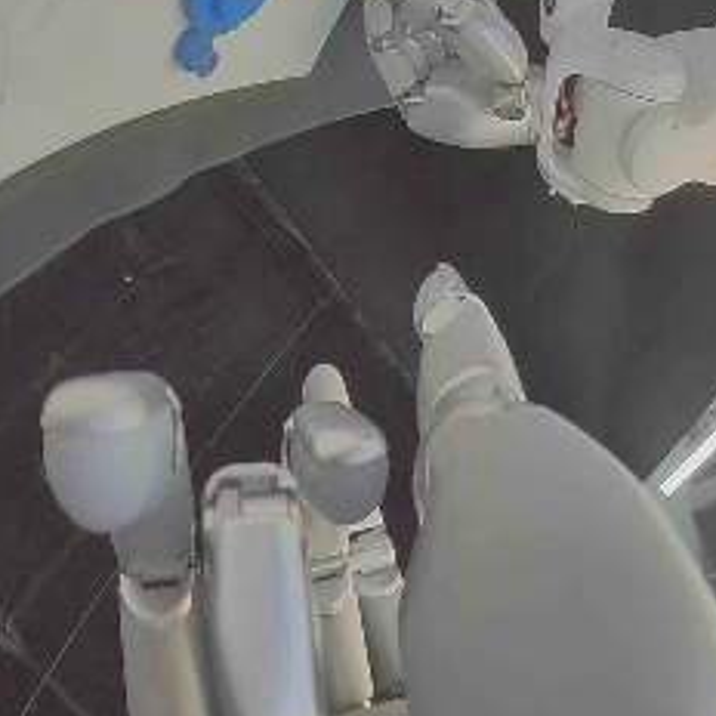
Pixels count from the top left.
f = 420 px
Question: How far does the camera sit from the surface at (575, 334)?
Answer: ~39.6 inches.

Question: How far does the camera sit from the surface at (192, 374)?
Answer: ~31.3 inches.

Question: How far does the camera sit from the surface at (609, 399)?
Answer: ~41.1 inches.

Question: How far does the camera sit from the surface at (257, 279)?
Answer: ~36.2 inches.

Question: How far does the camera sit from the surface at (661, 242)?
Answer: ~34.9 inches.

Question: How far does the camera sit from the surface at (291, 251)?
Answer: ~38.3 inches.

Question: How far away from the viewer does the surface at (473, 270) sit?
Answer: ~39.1 inches.

